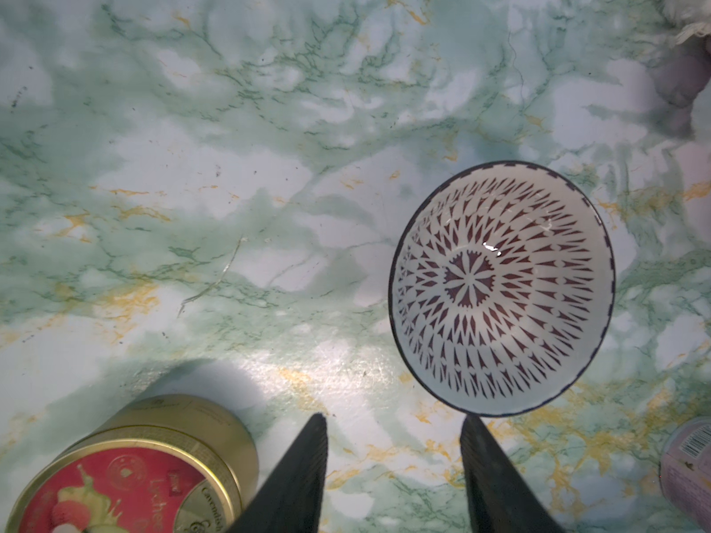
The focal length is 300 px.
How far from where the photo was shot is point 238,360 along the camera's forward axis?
19.0 centimetres

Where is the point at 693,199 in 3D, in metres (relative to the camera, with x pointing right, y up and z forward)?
(0.261, 0.048, 0.201)

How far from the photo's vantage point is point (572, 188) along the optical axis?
0.449 ft

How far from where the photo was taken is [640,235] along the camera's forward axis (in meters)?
0.201

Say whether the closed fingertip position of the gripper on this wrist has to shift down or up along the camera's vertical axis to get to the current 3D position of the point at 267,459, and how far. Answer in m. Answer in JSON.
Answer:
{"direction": "down", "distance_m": 0.064}

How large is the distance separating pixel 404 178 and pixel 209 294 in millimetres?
136

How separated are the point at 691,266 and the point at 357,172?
0.871ft

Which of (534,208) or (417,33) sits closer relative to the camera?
(534,208)

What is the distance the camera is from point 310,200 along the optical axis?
0.186 m

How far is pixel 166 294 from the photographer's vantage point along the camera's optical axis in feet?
0.608

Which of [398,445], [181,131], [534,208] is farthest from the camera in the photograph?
[398,445]

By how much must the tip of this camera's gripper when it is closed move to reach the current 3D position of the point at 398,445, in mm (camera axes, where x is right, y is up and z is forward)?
(19, -64, 106)

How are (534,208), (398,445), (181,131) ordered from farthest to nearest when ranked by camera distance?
(398,445) > (181,131) > (534,208)

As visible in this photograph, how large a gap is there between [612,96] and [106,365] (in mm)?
363

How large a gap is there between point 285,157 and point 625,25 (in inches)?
9.92

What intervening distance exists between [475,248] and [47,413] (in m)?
0.262

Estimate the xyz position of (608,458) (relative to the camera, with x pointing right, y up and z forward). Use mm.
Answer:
(195, -139, 212)

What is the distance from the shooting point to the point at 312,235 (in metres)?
0.187

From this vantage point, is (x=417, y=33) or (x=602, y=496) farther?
(x=602, y=496)

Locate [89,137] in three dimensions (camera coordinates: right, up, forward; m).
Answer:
(-0.143, 0.065, 0.177)

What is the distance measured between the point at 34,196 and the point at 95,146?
0.128 feet

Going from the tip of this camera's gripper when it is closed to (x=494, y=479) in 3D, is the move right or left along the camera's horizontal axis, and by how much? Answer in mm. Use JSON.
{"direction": "right", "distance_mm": 19}

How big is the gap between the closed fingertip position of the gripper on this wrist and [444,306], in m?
0.102

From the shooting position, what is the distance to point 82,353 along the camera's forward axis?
18.6cm

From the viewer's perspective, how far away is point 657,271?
0.668 ft

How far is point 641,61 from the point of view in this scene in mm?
191

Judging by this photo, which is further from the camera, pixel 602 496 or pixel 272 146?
pixel 602 496
